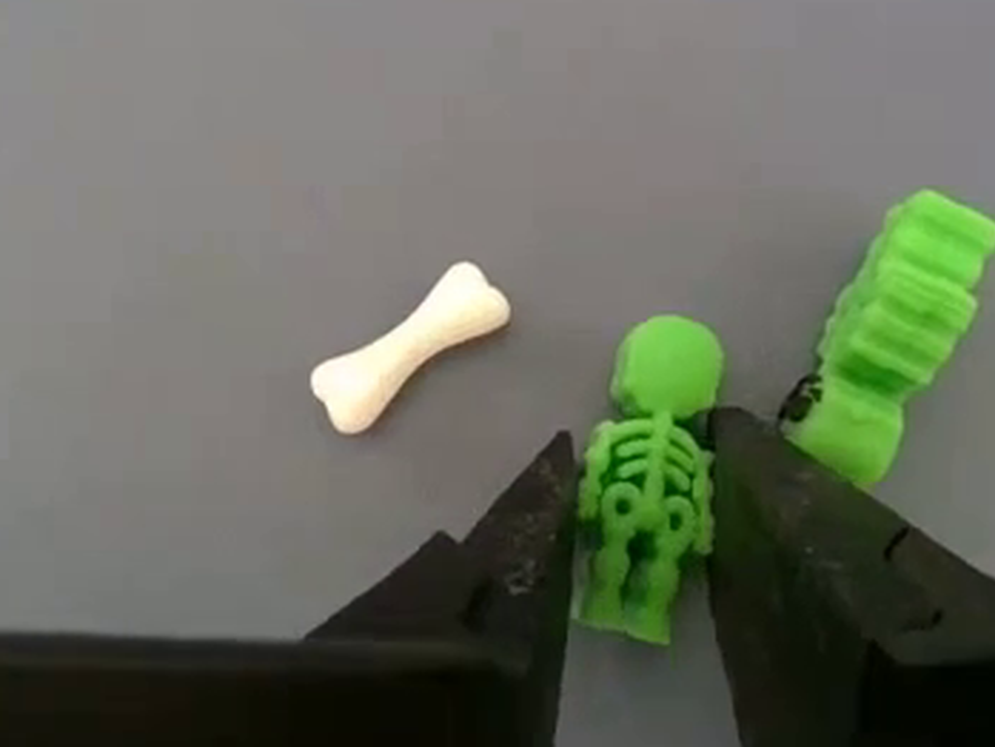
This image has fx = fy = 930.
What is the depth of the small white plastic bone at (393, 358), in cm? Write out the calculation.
True size ≈ 2.3 cm
Edges: (326, 410), (492, 283)
Size in pixels = √((492 - 326)² + (410 - 283)²) = 209 px
Distance from the camera = focal length · true size / size in pixels = 930 · 2.3 / 209 = 10.2 cm
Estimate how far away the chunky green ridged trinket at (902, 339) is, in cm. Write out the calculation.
True size ≈ 1.3 cm
Edges: (837, 303), (946, 364)
Size in pixels = √((946 - 837)² + (364 - 303)²) = 125 px
Distance from the camera = focal length · true size / size in pixels = 930 · 1.3 / 125 = 9.7 cm
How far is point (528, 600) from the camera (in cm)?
6.3
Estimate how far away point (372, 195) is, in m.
0.110
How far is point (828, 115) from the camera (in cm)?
11.3
